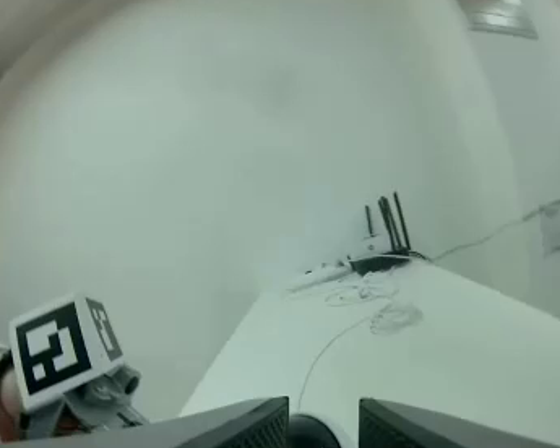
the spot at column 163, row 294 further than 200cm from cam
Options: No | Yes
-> No
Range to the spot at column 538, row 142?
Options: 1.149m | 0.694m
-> 0.694m
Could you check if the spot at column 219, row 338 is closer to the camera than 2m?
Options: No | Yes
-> Yes
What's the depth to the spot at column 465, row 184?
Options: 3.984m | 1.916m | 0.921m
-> 0.921m
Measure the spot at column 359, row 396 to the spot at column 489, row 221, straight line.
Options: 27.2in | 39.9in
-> 39.9in
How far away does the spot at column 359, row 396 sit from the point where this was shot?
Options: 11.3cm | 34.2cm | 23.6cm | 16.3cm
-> 23.6cm
